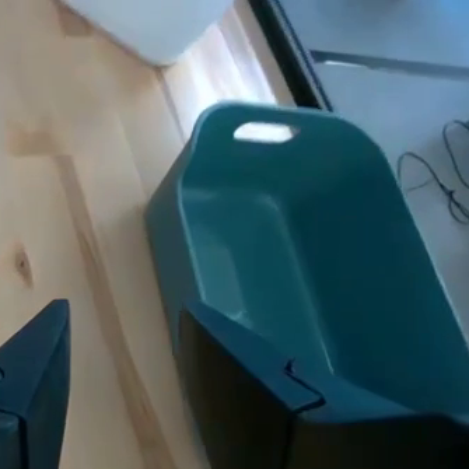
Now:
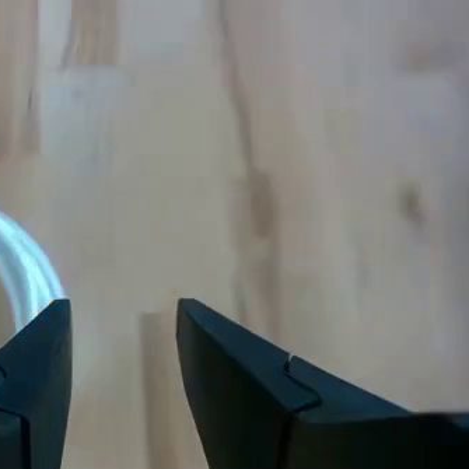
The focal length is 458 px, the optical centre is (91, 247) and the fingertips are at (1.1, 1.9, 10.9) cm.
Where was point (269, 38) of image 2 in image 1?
out of view
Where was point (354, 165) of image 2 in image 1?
out of view
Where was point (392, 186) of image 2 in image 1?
[5, 249]
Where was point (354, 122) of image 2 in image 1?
out of view
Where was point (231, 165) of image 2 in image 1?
out of view
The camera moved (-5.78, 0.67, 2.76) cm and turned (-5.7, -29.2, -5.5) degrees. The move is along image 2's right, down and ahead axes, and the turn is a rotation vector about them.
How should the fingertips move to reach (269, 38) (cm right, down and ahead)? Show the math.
In image 1: out of view, so can't triangulate
Estimated depth ≈ 23.3 cm
Right of the camera ≈ 9.1 cm
Down from the camera ≈ -10.8 cm
From the fingertips = (right, down, depth) − fingertips = (9.1, -10.8, 23.3) − (1.1, 1.9, 10.9) = (8.0, -12.7, 12.4) cm
Between the fingers? no
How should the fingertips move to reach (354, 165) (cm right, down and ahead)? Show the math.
In image 1: out of view, so can't triangulate
Estimated depth ≈ 21.2 cm
Right of the camera = (x − centre x) × depth ÷ focal length = (354 − 91) × 21.2 ÷ 458 = 12.2 cm
Down from the camera = (y − centre y) × depth ÷ focal length = (165 − 247) × 21.2 ÷ 458 = -3.8 cm
From the fingertips = (right, down, depth) − fingertips = (12.2, -3.8, 21.2) − (1.1, 1.9, 10.9) = (11.1, -5.7, 10.3) cm
Between the fingers? no
